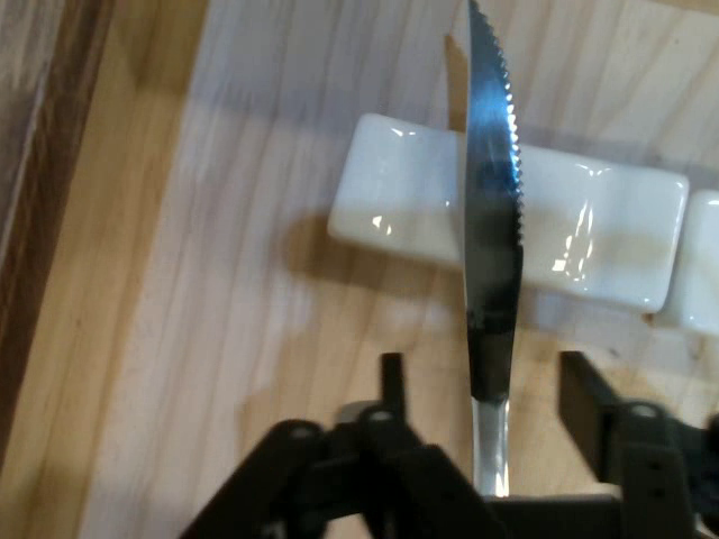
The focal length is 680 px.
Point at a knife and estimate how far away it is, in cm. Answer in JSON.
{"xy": [492, 188], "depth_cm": 20.4}
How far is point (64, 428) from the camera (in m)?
0.26
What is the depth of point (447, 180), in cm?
21.5
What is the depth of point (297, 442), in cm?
12.7
